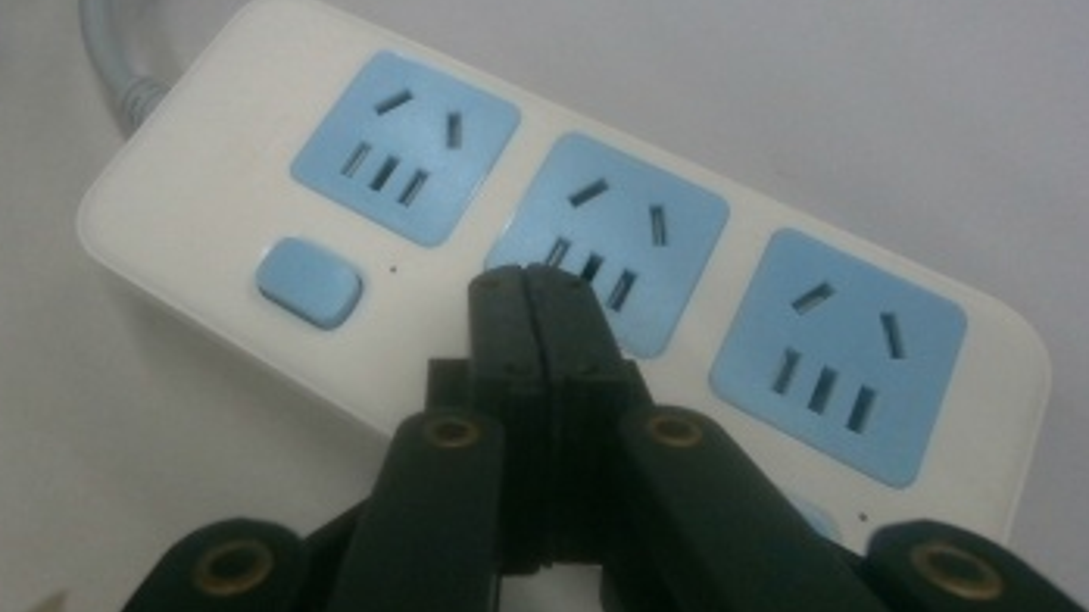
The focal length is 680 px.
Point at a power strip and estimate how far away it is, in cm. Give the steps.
Pixel: (341, 173)
Edge pixels: (143, 128), (1016, 500)
Size in pixels = √((1016 − 143)² + (500 − 128)²) = 949 px
Actual size ≈ 16.4 cm
Depth = focal length × actual size / size in pixels = 680 × 16.4 / 949 = 11.8 cm
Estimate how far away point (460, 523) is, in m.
0.058
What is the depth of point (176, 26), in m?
0.179
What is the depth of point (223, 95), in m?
0.136
